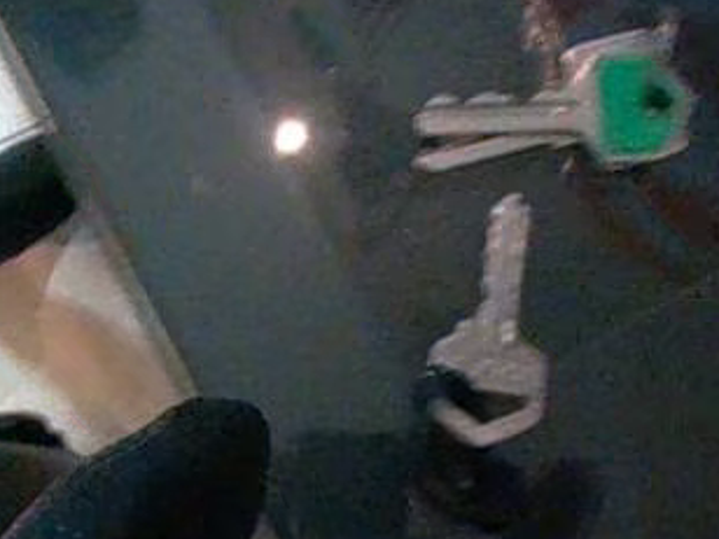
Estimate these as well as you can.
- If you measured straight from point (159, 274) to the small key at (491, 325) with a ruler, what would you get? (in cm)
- Approx. 6.4 centimeters
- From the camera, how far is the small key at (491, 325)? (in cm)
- Approx. 18.1 centimeters
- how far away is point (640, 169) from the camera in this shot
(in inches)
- Approx. 7.5 inches
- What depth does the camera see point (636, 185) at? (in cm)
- Approx. 19.0 centimeters
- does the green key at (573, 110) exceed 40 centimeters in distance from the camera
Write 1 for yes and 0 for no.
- 0
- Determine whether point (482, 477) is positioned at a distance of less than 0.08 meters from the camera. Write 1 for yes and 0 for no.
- 0
